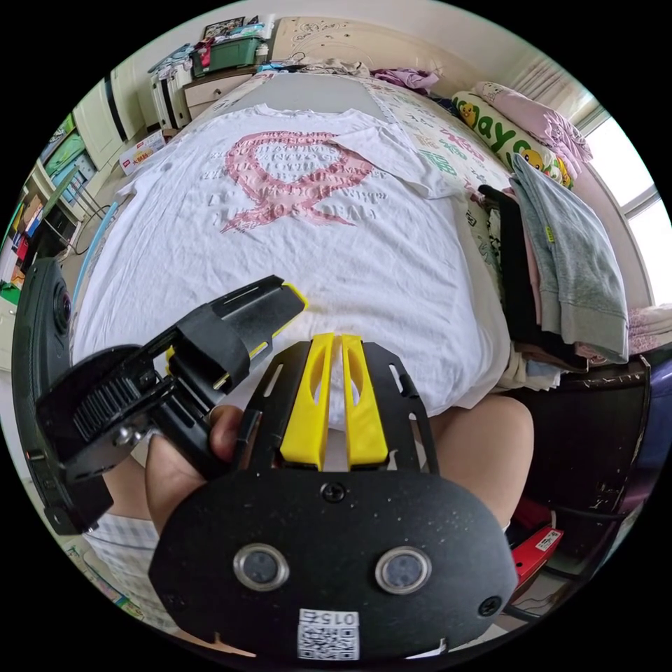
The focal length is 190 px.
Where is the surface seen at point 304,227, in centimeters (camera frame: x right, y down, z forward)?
(-3.6, -12.6, 19.8)

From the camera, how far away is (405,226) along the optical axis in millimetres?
229

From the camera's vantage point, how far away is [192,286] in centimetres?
16.2

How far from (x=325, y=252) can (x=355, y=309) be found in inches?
2.75

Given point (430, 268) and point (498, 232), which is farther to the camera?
point (498, 232)

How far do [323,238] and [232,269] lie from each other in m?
0.103

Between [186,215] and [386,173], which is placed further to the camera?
[386,173]

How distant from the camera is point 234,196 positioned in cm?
18.9

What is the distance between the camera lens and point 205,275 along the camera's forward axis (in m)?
0.167

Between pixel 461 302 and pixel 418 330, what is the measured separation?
9.4cm

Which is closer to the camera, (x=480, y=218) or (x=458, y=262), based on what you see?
(x=458, y=262)

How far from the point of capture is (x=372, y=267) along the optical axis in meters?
0.205

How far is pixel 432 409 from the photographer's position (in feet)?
0.717

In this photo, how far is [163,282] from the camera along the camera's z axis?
0.155m

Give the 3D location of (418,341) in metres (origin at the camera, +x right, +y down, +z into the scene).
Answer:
(0.090, 0.001, 0.203)

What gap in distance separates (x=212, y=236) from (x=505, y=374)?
46.7 cm

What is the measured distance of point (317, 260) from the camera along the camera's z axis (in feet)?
0.635

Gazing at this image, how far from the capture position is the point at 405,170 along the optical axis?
0.256 meters

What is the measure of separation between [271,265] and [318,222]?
0.078m

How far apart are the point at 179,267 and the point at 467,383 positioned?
376mm

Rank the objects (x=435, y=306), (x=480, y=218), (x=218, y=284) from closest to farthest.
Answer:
(x=218, y=284) < (x=435, y=306) < (x=480, y=218)

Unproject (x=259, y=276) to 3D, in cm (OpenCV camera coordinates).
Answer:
(-7.5, -6.3, 17.7)

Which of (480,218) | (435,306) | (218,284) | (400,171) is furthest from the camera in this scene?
(480,218)
